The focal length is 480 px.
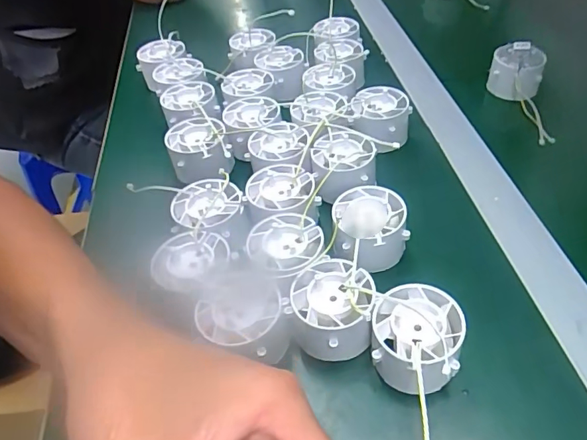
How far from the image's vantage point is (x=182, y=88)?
1.481 feet

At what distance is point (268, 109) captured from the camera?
40.8cm

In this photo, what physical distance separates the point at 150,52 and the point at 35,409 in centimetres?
50.5

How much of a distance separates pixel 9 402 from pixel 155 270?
529mm

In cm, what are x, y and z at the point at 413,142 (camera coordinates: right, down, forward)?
(10.5, -6.8, 41.3)

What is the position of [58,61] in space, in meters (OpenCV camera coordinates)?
(-0.368, -0.249, 0.783)

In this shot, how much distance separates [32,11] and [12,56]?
84 millimetres

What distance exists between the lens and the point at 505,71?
1.469 feet

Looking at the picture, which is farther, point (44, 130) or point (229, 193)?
point (44, 130)

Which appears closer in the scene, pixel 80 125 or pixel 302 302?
pixel 302 302

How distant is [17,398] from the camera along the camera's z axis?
0.688 metres

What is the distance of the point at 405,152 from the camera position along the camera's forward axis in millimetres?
412

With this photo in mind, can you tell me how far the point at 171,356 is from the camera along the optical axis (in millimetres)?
191

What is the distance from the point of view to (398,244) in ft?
1.029

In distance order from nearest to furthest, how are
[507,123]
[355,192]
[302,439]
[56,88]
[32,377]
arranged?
[302,439]
[355,192]
[507,123]
[32,377]
[56,88]

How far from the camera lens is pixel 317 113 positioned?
1.313 feet

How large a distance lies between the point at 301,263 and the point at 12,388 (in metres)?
0.602

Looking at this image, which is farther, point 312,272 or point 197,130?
point 197,130

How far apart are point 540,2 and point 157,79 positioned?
2.658ft

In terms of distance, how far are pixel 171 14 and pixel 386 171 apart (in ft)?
1.561

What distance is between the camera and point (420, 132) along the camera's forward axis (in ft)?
1.351

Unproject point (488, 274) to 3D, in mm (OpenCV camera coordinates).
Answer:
(165, 46, 393)

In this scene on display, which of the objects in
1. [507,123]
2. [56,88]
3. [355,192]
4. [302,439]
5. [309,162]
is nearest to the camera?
[302,439]
